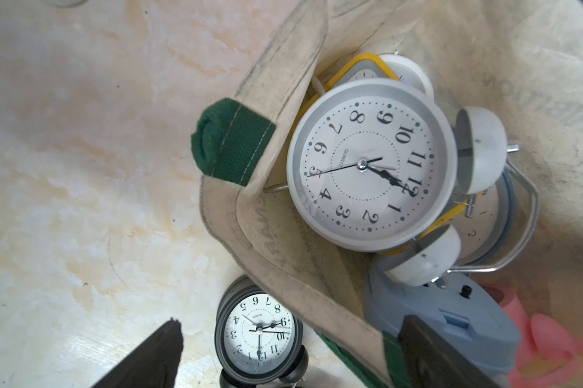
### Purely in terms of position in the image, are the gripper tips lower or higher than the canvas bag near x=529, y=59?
lower

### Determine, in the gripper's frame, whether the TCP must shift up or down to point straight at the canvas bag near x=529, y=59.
up

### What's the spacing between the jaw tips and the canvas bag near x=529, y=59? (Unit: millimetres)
229

